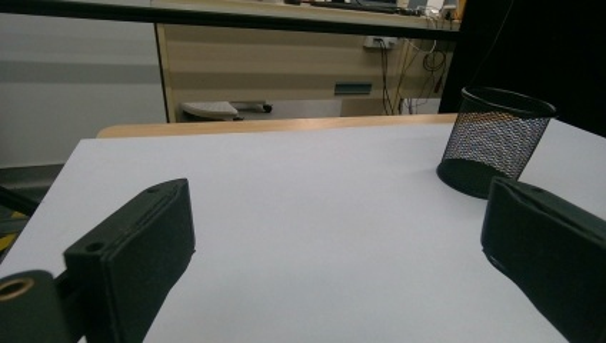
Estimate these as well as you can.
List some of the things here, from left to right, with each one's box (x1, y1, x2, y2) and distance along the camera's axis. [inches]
white power outlet: [363, 36, 397, 49], 58.8 in
black mesh pen holder: [437, 87, 556, 199], 11.8 in

